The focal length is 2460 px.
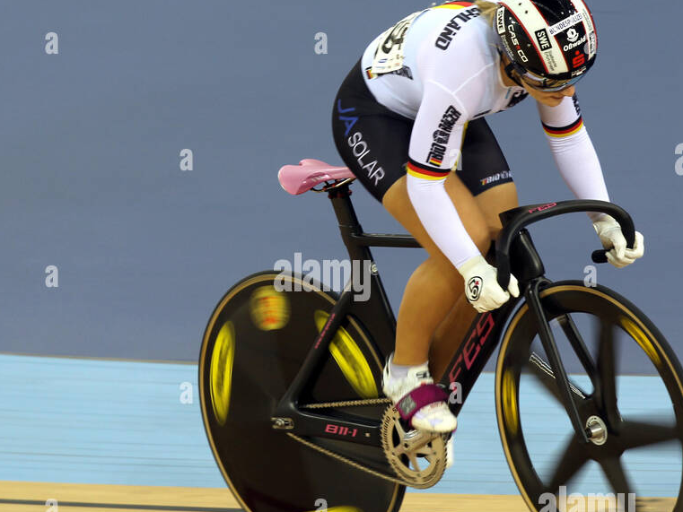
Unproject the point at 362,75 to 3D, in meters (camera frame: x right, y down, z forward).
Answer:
(0.04, -0.39, 5.34)

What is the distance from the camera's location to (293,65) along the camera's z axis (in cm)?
1354

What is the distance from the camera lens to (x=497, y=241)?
484 cm

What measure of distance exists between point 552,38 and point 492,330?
744mm

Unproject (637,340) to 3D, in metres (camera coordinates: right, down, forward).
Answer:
(0.56, 0.16, 4.63)

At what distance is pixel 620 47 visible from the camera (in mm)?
13029

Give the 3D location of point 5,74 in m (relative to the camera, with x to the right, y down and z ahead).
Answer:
(-1.89, -1.02, 13.82)

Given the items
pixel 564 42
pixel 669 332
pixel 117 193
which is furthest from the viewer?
pixel 117 193

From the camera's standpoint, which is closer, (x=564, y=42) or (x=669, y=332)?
(x=564, y=42)

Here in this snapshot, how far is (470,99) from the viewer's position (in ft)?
15.7

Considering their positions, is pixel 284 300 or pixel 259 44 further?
pixel 259 44

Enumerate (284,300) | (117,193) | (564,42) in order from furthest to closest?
1. (117,193)
2. (284,300)
3. (564,42)

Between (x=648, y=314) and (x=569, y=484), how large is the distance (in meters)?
5.85

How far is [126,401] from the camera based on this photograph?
895 cm

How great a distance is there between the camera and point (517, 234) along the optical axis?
16.1 feet

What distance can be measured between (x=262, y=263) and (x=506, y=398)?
6428 mm

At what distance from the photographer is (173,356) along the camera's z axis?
10.4 metres

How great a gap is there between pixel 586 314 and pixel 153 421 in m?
3.86

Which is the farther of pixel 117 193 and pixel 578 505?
pixel 117 193

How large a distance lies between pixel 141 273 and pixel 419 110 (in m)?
7.09

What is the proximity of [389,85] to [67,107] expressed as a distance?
8645 mm

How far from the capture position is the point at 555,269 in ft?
36.5

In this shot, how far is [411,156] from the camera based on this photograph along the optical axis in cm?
480
